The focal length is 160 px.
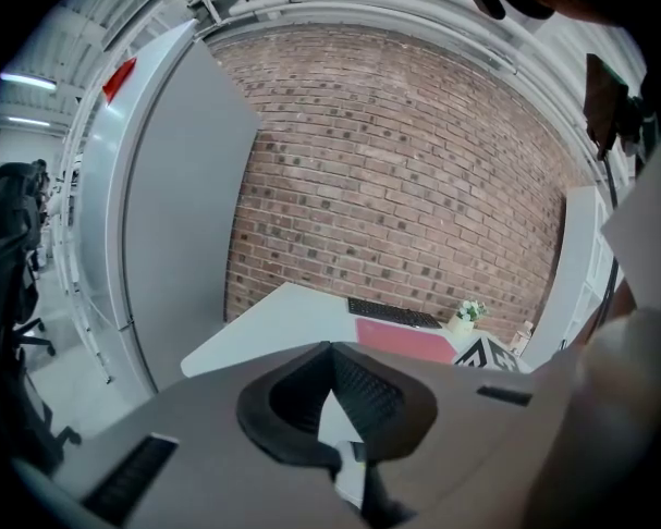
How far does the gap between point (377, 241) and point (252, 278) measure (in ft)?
2.15

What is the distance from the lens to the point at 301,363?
7.8 cm

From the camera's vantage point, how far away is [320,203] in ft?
2.35

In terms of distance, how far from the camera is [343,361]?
0.09m

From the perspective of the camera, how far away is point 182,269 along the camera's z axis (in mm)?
460

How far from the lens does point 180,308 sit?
472 millimetres

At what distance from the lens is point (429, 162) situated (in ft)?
2.10

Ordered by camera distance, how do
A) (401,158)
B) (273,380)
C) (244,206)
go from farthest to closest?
(244,206)
(401,158)
(273,380)

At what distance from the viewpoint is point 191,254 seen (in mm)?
488

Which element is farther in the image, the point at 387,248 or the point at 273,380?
the point at 387,248

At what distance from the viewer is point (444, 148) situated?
0.61 metres

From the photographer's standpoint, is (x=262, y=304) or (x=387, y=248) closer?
(x=262, y=304)

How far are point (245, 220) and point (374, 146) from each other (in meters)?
0.71

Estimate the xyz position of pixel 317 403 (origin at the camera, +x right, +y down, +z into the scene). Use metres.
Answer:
(-0.008, 0.089, 0.086)

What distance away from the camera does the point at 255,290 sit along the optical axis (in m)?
0.82

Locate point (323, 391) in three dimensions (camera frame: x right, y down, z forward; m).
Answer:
(-0.004, 0.086, 0.095)

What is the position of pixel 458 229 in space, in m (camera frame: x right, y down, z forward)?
(0.637, -0.175, 0.685)

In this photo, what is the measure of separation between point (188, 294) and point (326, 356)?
0.69 meters

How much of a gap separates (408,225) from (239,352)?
78.1cm

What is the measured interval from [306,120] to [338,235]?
1.968ft

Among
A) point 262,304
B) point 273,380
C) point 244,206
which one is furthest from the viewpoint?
point 244,206

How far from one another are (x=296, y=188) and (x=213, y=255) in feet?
1.56

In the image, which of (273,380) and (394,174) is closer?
(273,380)
